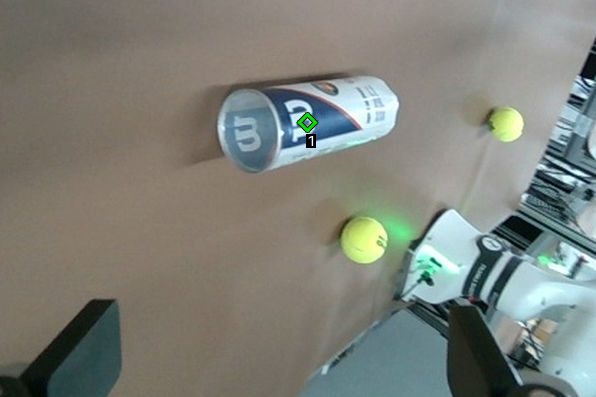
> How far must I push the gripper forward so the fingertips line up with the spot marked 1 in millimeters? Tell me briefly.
353 mm ahead.
